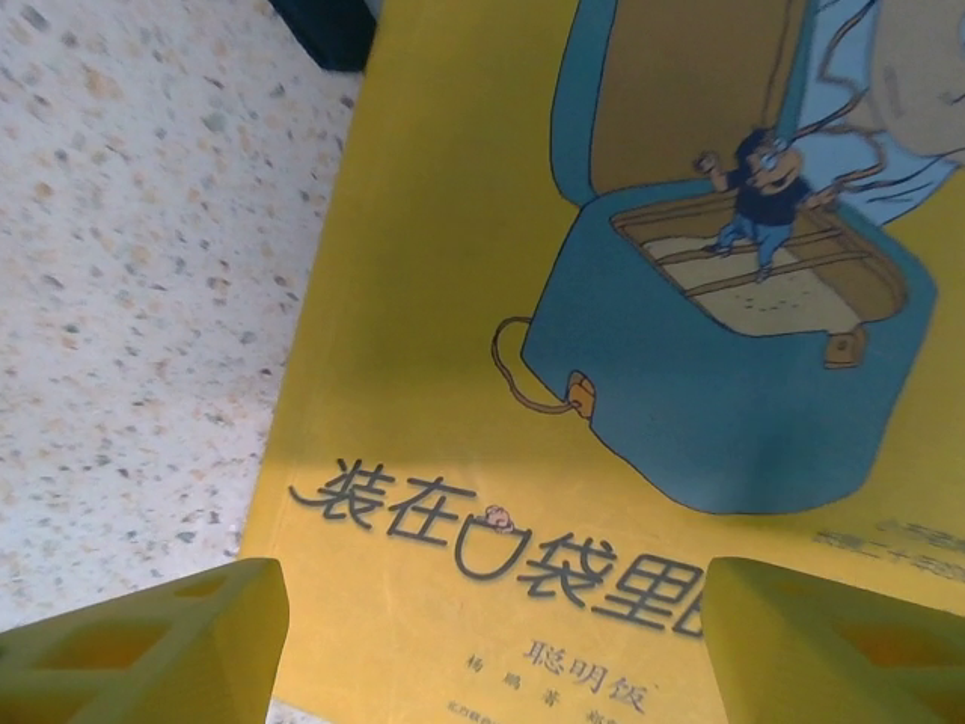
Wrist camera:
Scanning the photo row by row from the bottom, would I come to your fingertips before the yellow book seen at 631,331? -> Yes.
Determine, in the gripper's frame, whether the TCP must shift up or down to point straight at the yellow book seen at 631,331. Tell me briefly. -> The gripper should go up.
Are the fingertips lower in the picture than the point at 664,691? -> No.
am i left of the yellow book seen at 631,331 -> Yes.
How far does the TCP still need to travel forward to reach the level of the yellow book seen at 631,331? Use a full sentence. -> The approach depth from the fingertips to the yellow book seen at 631,331 is about 2.5 cm.
